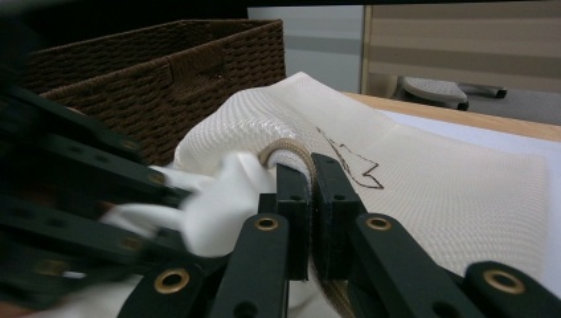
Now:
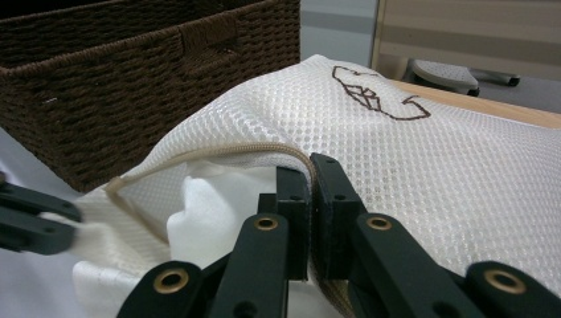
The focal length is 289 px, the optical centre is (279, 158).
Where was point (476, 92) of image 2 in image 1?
[466, 105]
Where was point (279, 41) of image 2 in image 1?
[265, 66]
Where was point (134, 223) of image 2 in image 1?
hidden
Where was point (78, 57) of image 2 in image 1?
[73, 89]
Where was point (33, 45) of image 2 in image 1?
[33, 80]
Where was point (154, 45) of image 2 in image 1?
[144, 75]
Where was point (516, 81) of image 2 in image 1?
[504, 93]
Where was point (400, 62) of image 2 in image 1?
[389, 80]
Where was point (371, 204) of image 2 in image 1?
hidden
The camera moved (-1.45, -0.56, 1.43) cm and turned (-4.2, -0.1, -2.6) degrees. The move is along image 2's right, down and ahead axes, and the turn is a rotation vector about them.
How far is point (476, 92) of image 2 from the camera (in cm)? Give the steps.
Same point in image 1: (466, 105)
Lens distortion: small
Corrected for the turn = (466, 105) rotated by (4.2, 0.1, 2.6) degrees = (472, 91)
Parallax in x = 472 − 476 = -4 px, too small to triangulate
Depth by eye ≈ 148.5 cm
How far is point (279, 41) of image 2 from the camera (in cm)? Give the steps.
Same point in image 1: (265, 66)
Lens distortion: small
Corrected for the turn = (265, 66) rotated by (4.2, 0.1, 2.6) degrees = (270, 42)
Parallax in x = 270 − 279 = -9 px, too small to triangulate
Depth by eye ≈ 41.3 cm
